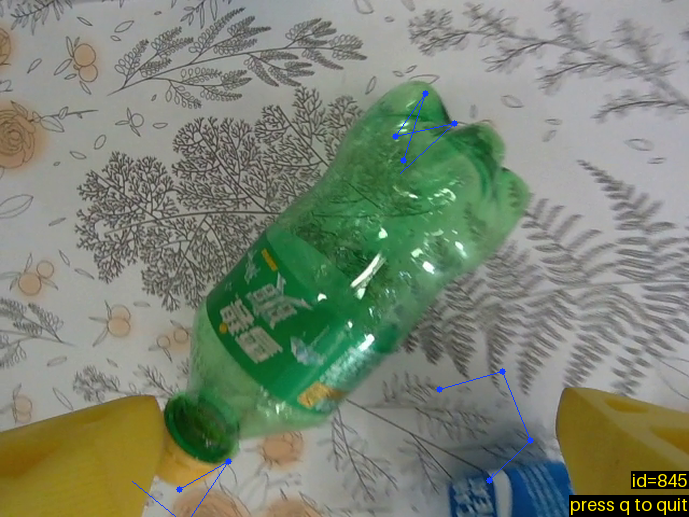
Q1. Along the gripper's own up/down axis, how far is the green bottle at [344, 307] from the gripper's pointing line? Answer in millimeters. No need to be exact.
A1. up 6

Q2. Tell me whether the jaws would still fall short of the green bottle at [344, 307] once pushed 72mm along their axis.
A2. no

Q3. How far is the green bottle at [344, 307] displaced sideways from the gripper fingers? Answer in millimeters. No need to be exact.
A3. left 3

